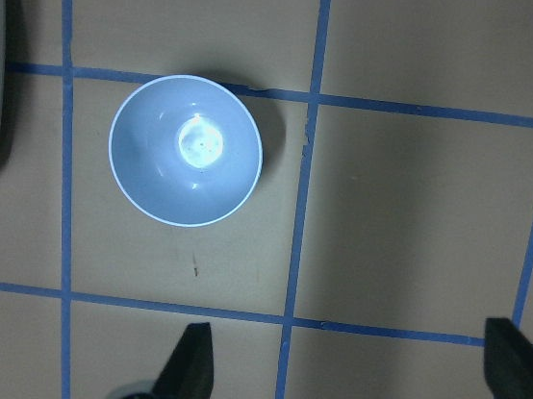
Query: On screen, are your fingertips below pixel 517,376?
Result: no
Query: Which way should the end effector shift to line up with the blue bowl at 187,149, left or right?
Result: left
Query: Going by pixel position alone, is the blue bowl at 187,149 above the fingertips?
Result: yes
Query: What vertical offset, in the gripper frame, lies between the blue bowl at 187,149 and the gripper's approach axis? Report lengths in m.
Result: 0.046 up
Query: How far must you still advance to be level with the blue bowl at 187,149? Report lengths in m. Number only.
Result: 0.283
